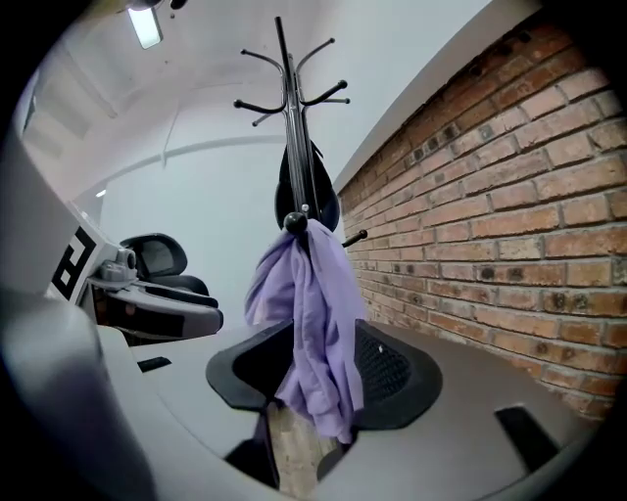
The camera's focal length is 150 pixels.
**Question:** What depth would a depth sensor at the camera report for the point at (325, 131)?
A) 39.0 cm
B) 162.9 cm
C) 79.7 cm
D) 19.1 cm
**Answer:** C)

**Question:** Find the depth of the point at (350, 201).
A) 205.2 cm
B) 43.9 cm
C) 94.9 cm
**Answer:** C)

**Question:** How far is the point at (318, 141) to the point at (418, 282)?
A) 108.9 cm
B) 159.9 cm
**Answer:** A)

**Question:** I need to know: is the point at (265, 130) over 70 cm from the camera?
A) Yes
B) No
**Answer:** A)

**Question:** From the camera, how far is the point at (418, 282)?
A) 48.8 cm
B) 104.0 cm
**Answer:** A)

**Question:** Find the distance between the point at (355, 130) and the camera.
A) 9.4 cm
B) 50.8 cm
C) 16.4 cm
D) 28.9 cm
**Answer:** B)

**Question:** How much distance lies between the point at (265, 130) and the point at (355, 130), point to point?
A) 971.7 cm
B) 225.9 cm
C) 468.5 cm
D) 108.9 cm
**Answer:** D)

